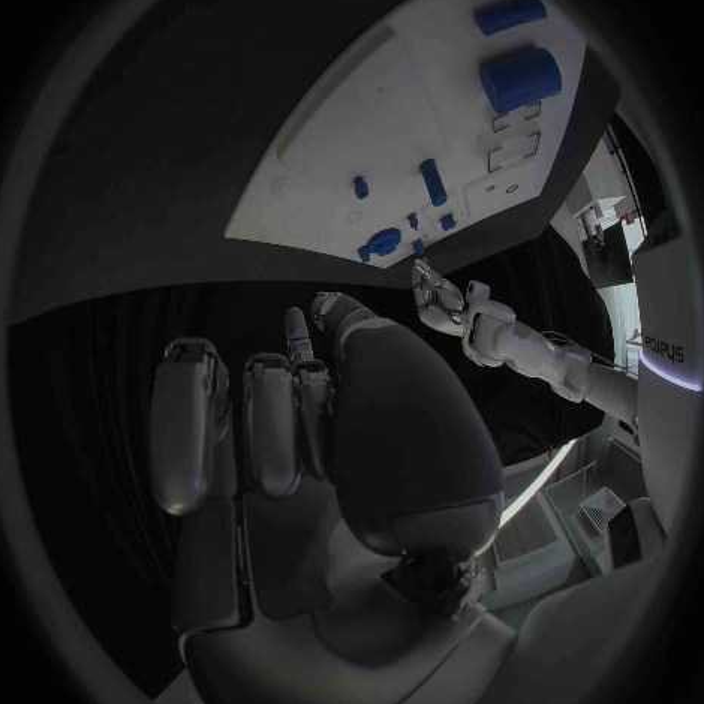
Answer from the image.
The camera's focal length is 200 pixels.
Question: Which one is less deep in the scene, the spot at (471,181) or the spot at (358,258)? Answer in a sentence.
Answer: Pretty sure it's the spot at (471,181).

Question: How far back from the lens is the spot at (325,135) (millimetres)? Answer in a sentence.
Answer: The camera is 111 mm from the spot at (325,135).

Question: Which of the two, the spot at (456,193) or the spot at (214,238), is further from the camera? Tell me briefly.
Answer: Looks like the spot at (456,193).

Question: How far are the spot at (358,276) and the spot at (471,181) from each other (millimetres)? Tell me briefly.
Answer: Around 340 mm.

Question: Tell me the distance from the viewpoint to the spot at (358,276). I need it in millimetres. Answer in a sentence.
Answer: The spot at (358,276) sits about 517 mm away.

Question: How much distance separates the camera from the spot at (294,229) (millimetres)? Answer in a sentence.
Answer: I'd say 232 mm.

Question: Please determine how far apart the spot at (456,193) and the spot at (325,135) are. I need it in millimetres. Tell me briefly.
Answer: roughly 220 mm

